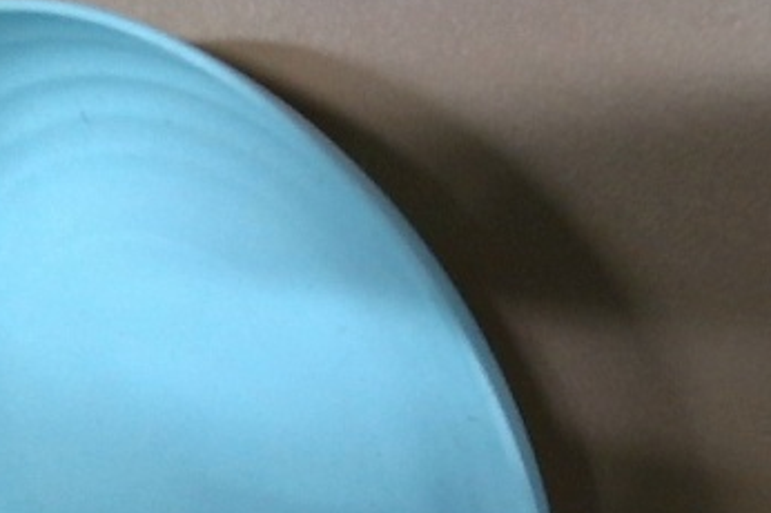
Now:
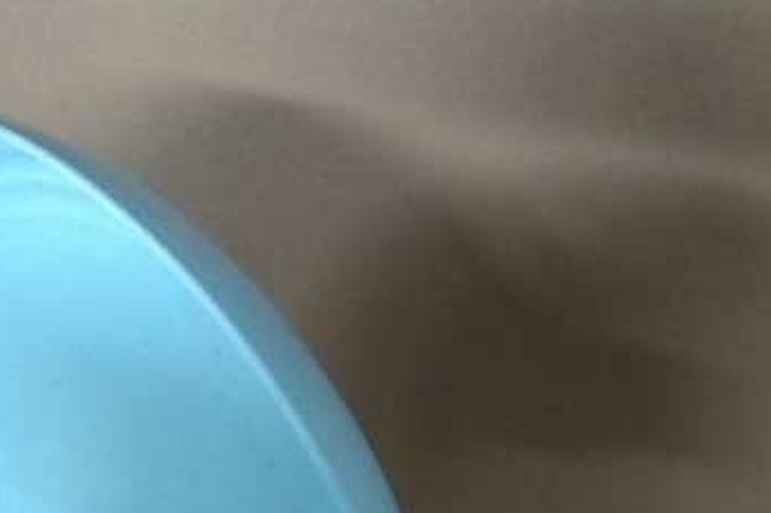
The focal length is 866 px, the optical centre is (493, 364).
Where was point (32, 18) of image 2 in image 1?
out of view
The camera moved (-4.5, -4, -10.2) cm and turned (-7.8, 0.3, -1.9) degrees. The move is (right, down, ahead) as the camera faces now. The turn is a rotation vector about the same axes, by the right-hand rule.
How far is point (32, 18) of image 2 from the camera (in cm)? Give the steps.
In image 1: out of view, so can't triangulate
Estimated depth ≈ 28.8 cm
